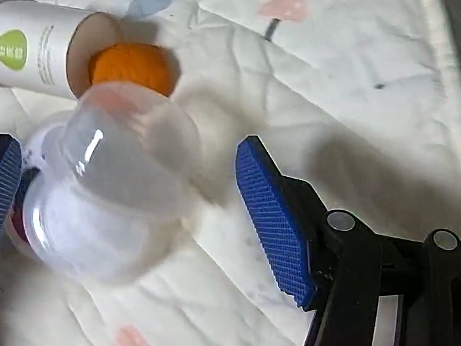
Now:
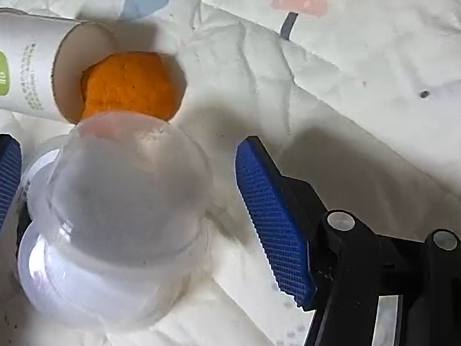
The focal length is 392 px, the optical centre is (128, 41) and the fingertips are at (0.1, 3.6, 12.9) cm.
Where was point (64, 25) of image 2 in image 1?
[79, 13]
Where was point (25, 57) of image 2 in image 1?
[44, 36]
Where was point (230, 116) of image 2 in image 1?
[217, 99]
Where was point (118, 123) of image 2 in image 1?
[122, 91]
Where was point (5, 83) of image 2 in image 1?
[21, 58]
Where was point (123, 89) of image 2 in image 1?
[127, 71]
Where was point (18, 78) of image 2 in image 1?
[35, 54]
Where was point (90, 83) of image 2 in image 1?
[98, 65]
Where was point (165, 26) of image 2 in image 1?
[165, 25]
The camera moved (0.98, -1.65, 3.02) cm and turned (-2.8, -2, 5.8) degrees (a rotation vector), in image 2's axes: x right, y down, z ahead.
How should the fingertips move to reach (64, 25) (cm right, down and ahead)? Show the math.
In image 1: (79, 13)
Lens distortion: small
Without the rotation = (79, 13) rotated by (2.8, 2, -5.8) degrees = (89, -2)
Parallax in y = -2 - 25 = -27 px
Pixels from centre = -2 - 41 = -43 px
Depth = (focal length * move down - pixels from centre * move ahead) / parallax = (392 * (-1.65) - (-43) * 3.02) / (-27) = (-646.8 - (-129.86)) / (-27) = -516.94 / (-27) = 19.1 cm
Right of the camera = (x - centre x) * depth / focal length = (64 - 128) * 19.1 / 392 = -3.1 cm
Down from the camera = (y - centre y) * depth / focal length = (25 - 41) * 19.1 / 392 = -0.8 cm
From the fingertips = (right, down, depth) - fingertips = (-3.1, -0.8, 19.1) - (0.1, 3.6, 12.9) = (-3.2, -4.4, 6.2) cm
Would closing now pinch that exact spot? no
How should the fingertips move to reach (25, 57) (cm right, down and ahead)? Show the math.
In image 1: (44, 36)
Lens distortion: small
Without the rotation = (44, 36) rotated by (2.8, 2, -5.8) degrees = (57, 25)
Parallax in x = 57 - 25 = 32 px
Pixels from centre = 57 - 128 = -71 px
Depth = (focal length * move right - pixels from centre * move ahead) / parallax = (392 * 0.98 - (-71) * 3.02) / 32 = (384.16 - (-214.42)) / 32 = 598.58 / 32 = 18.7 cm
Right of the camera = (x - centre x) * depth / focal length = (25 - 128) * 18.7 / 392 = -4.9 cm
Down from the camera = (y - centre y) * depth / focal length = (57 - 41) * 18.7 / 392 = 0.8 cm
From the fingertips = (right, down, depth) - fingertips = (-4.9, 0.8, 18.7) - (0.1, 3.6, 12.9) = (-5.0, -2.8, 5.8) cm
Would closing now pinch that exact spot? no
